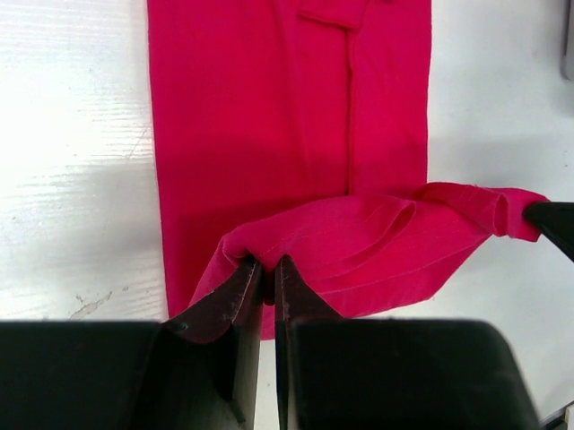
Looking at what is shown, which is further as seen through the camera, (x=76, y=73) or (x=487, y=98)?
(x=487, y=98)

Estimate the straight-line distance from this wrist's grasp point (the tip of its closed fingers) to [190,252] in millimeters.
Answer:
103

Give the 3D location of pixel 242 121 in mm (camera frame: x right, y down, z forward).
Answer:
(-27, -67, 237)

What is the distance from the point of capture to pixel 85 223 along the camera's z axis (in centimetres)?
20.9

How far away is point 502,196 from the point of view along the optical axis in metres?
0.213

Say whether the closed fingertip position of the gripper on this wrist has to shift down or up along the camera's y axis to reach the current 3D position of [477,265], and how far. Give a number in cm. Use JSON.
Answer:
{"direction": "down", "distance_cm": 3.1}

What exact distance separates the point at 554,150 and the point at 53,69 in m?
0.491

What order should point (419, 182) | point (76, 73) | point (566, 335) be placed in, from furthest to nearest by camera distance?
point (566, 335) → point (419, 182) → point (76, 73)

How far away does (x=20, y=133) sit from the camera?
0.622 ft

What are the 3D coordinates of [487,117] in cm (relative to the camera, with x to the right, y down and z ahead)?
(20.5, -10.3, 34.8)

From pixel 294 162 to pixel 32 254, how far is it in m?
0.175

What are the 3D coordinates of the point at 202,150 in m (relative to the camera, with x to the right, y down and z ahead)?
(-0.053, -0.046, 0.229)

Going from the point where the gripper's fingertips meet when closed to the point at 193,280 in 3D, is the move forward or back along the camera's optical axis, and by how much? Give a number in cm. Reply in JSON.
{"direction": "forward", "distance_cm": 8.9}

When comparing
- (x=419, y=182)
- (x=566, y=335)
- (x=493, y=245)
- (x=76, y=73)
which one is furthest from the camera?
(x=566, y=335)

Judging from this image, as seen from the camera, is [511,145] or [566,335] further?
[566,335]

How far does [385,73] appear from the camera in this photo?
28.2 cm

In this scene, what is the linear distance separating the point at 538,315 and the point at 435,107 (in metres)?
0.304

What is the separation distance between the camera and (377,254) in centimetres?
21.4

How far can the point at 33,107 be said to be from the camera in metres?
0.191

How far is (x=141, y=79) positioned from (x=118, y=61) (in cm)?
1.5

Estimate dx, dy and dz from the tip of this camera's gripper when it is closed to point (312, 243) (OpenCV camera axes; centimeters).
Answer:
(1.9, -0.6, 1.4)

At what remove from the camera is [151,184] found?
0.222 meters

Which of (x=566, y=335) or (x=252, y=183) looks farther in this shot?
(x=566, y=335)

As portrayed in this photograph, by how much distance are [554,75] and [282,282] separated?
1.477ft

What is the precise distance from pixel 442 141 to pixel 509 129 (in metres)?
0.101

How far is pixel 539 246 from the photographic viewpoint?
41.2 centimetres

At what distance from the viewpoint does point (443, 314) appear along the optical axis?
0.354 metres
